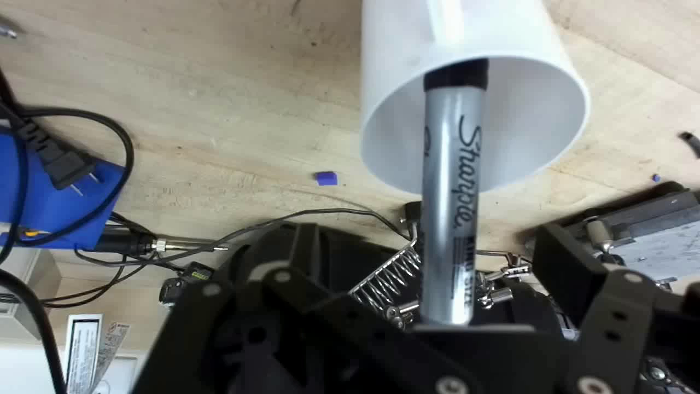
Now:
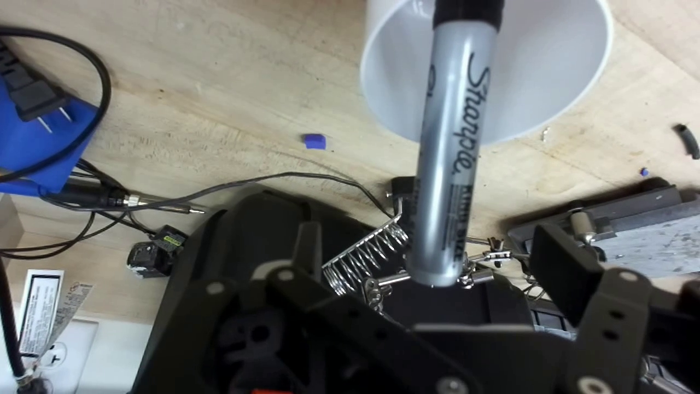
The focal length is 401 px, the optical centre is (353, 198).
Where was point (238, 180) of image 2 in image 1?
[260, 219]
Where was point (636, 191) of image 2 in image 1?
[650, 196]
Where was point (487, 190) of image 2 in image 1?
[500, 206]
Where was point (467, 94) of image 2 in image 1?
[461, 153]
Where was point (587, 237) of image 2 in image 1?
[605, 245]
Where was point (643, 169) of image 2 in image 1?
[654, 175]
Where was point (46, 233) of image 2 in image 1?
[83, 277]
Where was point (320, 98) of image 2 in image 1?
[327, 141]
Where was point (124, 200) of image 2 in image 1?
[153, 244]
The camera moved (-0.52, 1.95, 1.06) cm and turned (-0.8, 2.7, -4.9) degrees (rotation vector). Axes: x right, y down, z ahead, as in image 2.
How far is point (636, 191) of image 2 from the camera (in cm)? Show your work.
Same point in image 1: (650, 196)
Lens distortion: small
Without the rotation = (650, 196) rotated by (0.8, -2.7, 4.9) degrees = (621, 214)
Shift in y = 214 - 191 = 23 px
Pixels from centre = 214 - 198 = 16 px
Depth = (focal length · move down - pixels from centre · move ahead) / shift = (401 · 1.95 - 16 · 1.06) / 23 = (781.95 - 16.96) / 23 = 764.99 / 23 = 33.3 cm
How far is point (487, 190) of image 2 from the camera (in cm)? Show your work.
Same point in image 1: (500, 206)
Lens distortion: small
Without the rotation = (500, 206) rotated by (0.8, -2.7, 4.9) degrees = (478, 212)
Shift in y = 212 - 190 = 22 px
Pixels from centre = 212 - 198 = 14 px
Depth = (focal length · move down - pixels from centre · move ahead) / shift = (401 · 1.95 - 14 · 1.06) / 22 = (781.95 - 14.84) / 22 = 767.11 / 22 = 34.9 cm
